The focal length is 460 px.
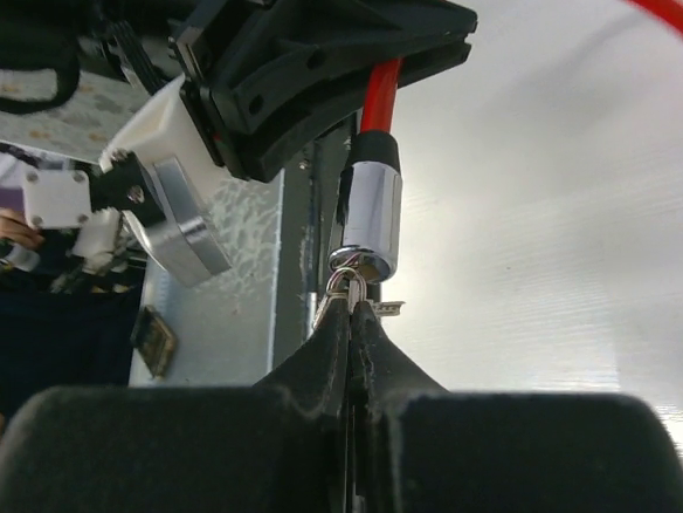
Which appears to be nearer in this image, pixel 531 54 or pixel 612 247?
pixel 612 247

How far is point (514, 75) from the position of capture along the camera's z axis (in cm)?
35.6

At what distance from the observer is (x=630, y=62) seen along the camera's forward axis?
0.290 m

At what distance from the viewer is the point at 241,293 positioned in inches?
23.77

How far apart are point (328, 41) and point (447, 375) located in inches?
9.98

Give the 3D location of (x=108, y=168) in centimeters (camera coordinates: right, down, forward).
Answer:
(-8.6, -3.3, 17.0)

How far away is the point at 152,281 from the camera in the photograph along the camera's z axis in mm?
861

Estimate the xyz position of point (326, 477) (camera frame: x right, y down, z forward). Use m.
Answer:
(-0.002, 0.028, 0.057)

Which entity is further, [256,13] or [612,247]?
[612,247]

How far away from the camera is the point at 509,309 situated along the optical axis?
1.047ft

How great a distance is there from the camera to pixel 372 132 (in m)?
0.180

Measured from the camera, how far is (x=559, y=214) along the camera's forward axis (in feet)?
1.003

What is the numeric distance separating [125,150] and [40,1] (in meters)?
0.069

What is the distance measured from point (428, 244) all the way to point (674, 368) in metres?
0.195

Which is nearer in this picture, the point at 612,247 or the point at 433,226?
the point at 612,247

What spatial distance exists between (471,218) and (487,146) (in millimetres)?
59

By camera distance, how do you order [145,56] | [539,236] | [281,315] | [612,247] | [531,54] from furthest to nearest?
[281,315]
[531,54]
[539,236]
[612,247]
[145,56]

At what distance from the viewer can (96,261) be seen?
3.447ft

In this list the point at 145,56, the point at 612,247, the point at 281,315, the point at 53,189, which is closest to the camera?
the point at 53,189

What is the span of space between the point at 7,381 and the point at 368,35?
38.67 inches

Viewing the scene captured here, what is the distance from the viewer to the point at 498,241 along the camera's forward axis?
337mm

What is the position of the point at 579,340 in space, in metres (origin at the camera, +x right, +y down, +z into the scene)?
(0.148, 0.052, 0.280)

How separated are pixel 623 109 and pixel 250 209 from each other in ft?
1.519
